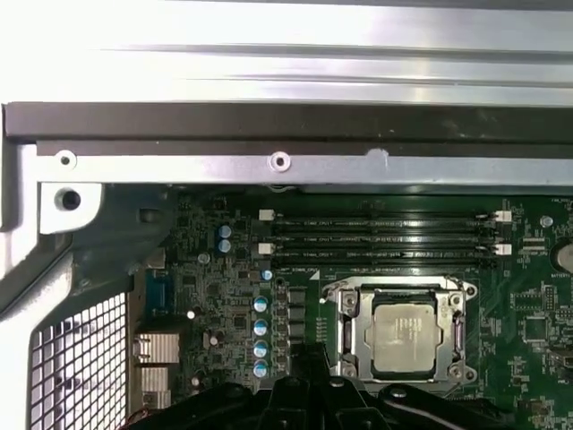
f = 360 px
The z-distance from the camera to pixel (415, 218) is 23.2cm.
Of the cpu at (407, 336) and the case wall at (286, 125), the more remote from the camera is the cpu.
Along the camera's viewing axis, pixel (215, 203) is 23.1cm out.
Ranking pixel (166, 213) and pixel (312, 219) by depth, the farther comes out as pixel (312, 219).
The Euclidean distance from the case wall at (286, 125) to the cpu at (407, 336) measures 18.8cm.
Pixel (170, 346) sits 20.0cm from the camera.
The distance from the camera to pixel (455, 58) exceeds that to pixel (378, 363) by 3.4cm.
